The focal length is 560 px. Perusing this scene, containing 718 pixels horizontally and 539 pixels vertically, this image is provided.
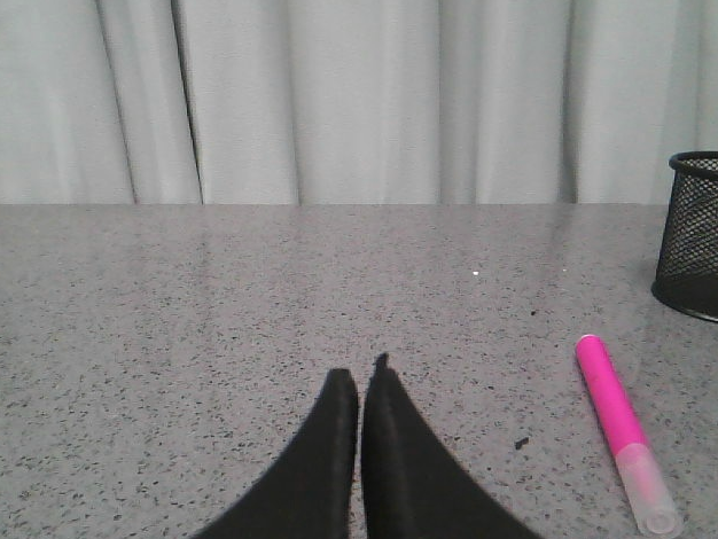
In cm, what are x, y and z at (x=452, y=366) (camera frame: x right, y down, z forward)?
(5.2, 5.4, 31.9)

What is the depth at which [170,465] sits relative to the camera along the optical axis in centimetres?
25.0

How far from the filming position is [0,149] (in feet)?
2.03

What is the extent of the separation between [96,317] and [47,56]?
1.123ft

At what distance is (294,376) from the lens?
0.31 meters

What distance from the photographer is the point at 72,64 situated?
57.4 cm

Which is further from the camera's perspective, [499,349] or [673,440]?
[499,349]

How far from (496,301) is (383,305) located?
3.14 inches

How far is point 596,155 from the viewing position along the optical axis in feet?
2.06

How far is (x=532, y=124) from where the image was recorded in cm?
61.0

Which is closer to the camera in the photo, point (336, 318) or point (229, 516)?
point (229, 516)

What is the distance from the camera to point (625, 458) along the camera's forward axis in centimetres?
23.4

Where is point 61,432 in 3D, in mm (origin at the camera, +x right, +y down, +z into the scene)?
(-139, 76, 271)

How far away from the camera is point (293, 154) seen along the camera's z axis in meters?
0.63

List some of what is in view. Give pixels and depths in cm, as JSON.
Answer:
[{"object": "bin", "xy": [697, 234], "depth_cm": 36.2}, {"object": "pen", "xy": [624, 442], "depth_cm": 24.1}]

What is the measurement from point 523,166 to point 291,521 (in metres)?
0.61

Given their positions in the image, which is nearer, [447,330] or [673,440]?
[673,440]

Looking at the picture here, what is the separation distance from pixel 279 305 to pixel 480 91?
355 millimetres
